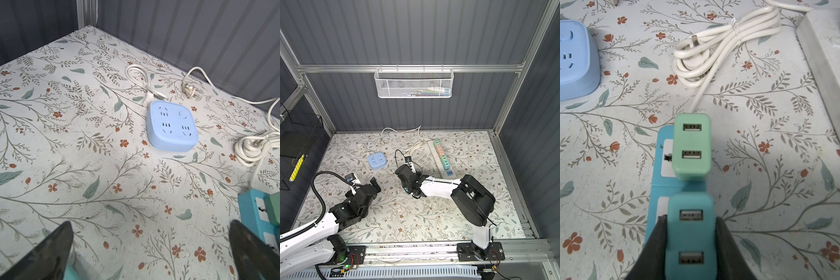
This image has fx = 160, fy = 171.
- the strip at <251, 208> further from lens than the spot at pixel <279, 45>
- no
- Could you estimate how far the spot at pixel <109, 162> is from the camera? No need to be exact. Tell me briefly.
- 10 inches or so.
- Quick check: how far is the strip at <251, 208> from the spot at pixel <45, 57>? No need to be exact. Tell me briefly.
- About 20 inches.
- I need to know: is the spot at pixel <246, 209> nearer the camera than the spot at pixel <277, 39> is?
- yes
